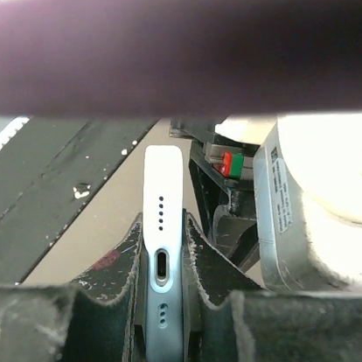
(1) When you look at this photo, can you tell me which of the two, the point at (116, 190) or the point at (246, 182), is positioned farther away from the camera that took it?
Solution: point at (116, 190)
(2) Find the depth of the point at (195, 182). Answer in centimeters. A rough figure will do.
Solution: 20
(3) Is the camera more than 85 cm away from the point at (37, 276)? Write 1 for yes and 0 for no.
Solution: 0
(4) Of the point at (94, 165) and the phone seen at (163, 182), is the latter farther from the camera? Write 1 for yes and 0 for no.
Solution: 0
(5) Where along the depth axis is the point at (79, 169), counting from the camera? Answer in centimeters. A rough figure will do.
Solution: 39
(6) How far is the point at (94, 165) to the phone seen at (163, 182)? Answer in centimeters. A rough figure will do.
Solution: 31
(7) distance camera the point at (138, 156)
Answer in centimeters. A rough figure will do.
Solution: 41
